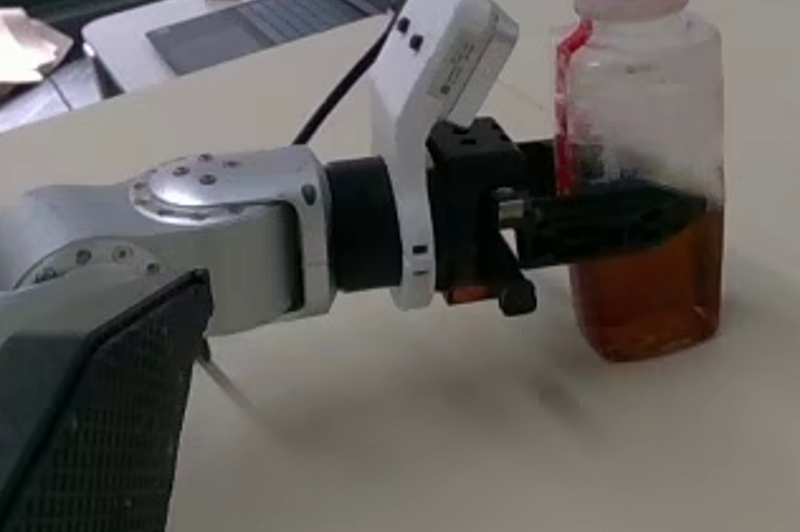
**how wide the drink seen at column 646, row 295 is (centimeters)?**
I'd say 5.8 centimeters.

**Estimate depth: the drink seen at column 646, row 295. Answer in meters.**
The camera is 0.375 meters from the drink seen at column 646, row 295.

